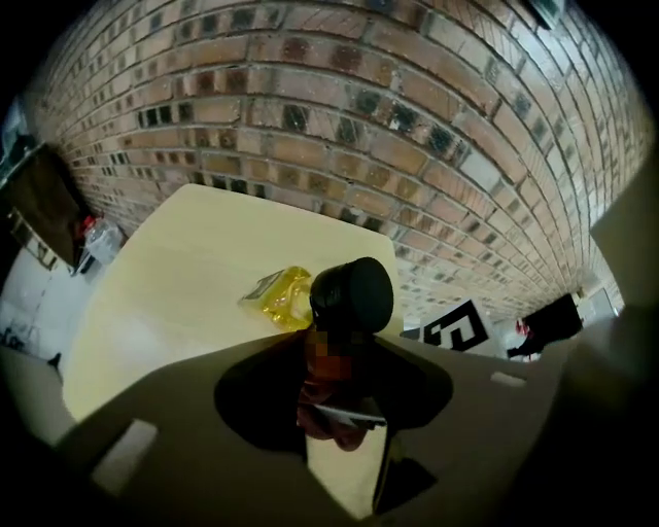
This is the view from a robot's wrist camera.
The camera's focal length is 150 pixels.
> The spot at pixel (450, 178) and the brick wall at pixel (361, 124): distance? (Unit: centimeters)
That's roughly 21.5 centimeters.
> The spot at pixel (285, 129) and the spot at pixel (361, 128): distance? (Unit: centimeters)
That's roughly 13.9 centimeters.
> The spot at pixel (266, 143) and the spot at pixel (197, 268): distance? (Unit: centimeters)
That's roughly 27.0 centimeters.
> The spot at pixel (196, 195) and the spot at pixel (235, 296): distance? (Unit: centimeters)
That's roughly 30.9 centimeters.
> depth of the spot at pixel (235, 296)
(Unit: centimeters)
21.9 centimeters, roughly.
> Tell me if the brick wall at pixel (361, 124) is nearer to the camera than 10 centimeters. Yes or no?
No.
